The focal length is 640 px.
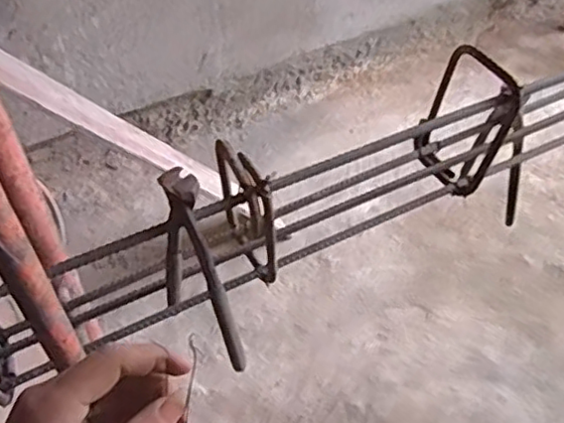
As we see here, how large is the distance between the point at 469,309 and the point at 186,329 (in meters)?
0.791

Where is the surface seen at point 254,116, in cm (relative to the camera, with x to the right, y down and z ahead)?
(-10.2, -35.2, 239.0)

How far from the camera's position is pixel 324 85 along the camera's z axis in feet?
8.252

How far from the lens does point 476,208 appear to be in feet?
6.826

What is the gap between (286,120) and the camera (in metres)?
2.448

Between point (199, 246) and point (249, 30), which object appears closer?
point (199, 246)

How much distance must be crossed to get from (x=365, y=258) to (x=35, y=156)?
1.076 m

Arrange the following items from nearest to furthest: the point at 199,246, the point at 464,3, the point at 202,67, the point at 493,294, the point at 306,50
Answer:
the point at 199,246
the point at 493,294
the point at 202,67
the point at 306,50
the point at 464,3

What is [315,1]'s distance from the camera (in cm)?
219.7

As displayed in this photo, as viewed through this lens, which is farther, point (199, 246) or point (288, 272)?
point (288, 272)

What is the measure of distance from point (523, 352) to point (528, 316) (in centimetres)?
12.4

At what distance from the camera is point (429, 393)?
163.6cm

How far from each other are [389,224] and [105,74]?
3.239 ft

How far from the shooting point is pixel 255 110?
237.4 cm

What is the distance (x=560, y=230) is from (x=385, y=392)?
81.4 cm

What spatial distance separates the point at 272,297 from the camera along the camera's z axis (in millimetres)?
1862

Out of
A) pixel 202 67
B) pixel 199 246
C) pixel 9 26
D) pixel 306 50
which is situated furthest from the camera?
pixel 306 50

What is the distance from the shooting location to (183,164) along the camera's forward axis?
5.566 feet

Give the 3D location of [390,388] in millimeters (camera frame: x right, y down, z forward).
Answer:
(275, 450, 1651)

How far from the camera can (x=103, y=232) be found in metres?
1.971

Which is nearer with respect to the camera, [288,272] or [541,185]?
[288,272]

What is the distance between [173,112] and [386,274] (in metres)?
0.897

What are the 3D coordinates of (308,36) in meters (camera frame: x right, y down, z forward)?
(0.091, -0.615, 2.278)
